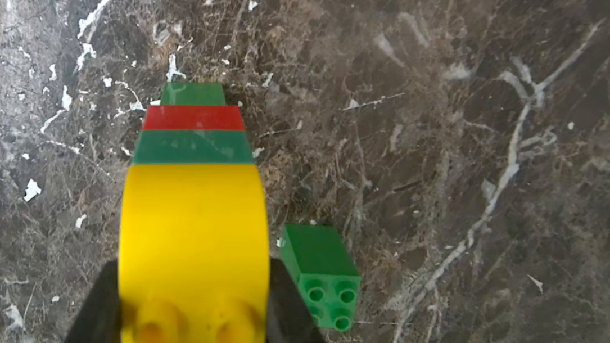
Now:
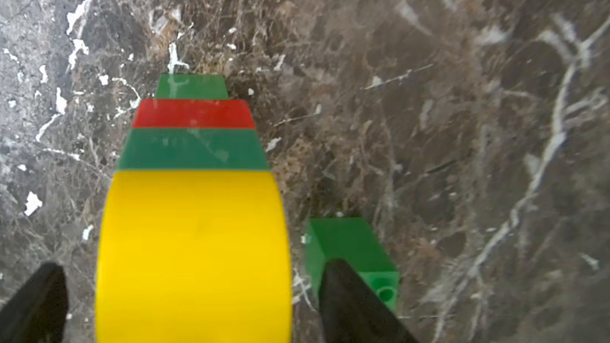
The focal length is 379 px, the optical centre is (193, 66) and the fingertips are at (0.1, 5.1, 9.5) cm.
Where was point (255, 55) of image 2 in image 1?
[246, 71]
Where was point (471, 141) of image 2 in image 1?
[435, 165]
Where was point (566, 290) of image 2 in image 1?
[513, 308]
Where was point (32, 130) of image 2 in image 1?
[38, 123]
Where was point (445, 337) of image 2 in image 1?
out of view
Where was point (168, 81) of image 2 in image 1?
[168, 88]
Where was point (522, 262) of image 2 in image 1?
[475, 279]
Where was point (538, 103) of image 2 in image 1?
[496, 135]
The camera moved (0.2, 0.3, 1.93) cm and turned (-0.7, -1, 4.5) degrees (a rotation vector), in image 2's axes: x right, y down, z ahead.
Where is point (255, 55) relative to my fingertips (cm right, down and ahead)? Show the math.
In image 1: (246, 71)
Lens distortion: small
With the camera's turn undone = (246, 71) rotated by (0.7, 1, -4.5) degrees = (253, 62)
Disparity in y = 62 - 55 = 7 px, too small to triangulate
Depth by eye ≈ 18.8 cm
Right of the camera = (x - centre x) · depth / focal length = (255 - 193) · 18.8 / 379 = 3.1 cm
Down from the camera = (y - centre y) · depth / focal length = (55 - 66) · 18.8 / 379 = -0.5 cm
Offset = (right, down, depth) - fingertips = (3.1, -0.5, 18.8) - (0.1, 5.1, 9.5) = (3.0, -5.6, 9.3) cm
Between the fingers? no
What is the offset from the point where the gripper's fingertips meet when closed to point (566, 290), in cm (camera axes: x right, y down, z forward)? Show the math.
In image 1: (513, 308)
Lens distortion: small
With the camera's turn undone = (513, 308) rotated by (0.7, 1, -4.5) degrees = (540, 279)
Disparity in x = 540 - 566 = -26 px
Pixels from centre = 540 - 193 = 347 px
Depth = (focal length · move right - pixels from centre · move ahead) / disparity = (379 · 0.2 - 347 · 1.93) / (-26) = (75.8 - 669.71) / (-26) = -593.91 / (-26) = 22.8 cm
Right of the camera ≈ 22.5 cm
Down from the camera ≈ 12.7 cm
Offset = (right, down, depth) - fingertips = (22.5, 12.7, 22.8) - (0.1, 5.1, 9.5) = (22.4, 7.6, 13.3) cm
Between the fingers? no
